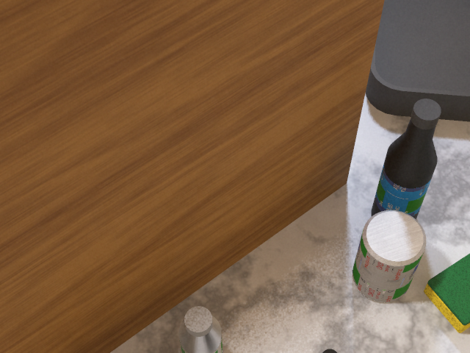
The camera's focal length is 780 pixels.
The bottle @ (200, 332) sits 83 cm from the camera.
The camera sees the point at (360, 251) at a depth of 93 cm.
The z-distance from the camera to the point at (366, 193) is 107 cm.
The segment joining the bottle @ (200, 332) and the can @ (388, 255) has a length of 23 cm.
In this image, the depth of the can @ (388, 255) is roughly 90 cm.
